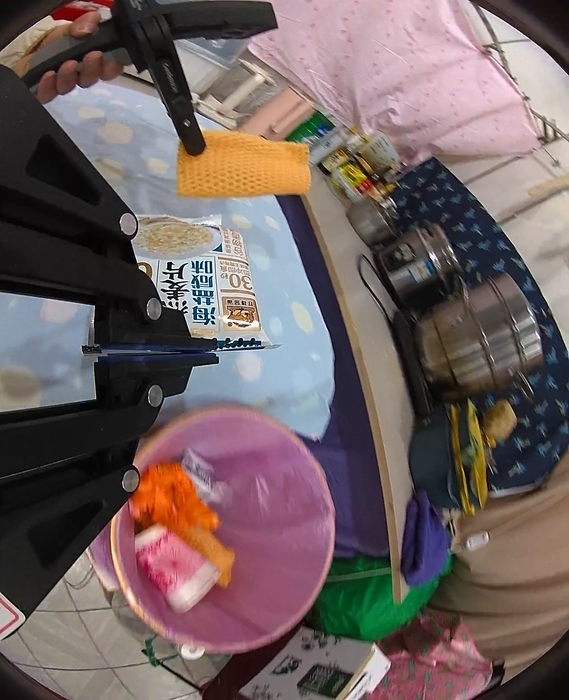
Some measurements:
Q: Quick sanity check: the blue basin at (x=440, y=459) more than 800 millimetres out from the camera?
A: no
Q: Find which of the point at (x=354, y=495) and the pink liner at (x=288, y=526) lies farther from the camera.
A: the point at (x=354, y=495)
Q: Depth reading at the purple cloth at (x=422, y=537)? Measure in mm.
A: about 333 millimetres
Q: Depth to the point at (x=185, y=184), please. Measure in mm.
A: about 195 millimetres
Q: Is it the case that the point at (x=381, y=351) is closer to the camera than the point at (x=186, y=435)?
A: no
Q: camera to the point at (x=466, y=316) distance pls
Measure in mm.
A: about 497 millimetres
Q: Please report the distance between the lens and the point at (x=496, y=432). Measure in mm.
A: about 503 millimetres
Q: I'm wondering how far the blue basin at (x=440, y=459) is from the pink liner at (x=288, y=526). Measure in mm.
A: about 309 millimetres
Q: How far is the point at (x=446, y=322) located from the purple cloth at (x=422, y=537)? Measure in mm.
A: about 467 millimetres
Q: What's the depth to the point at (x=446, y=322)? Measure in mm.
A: about 544 millimetres
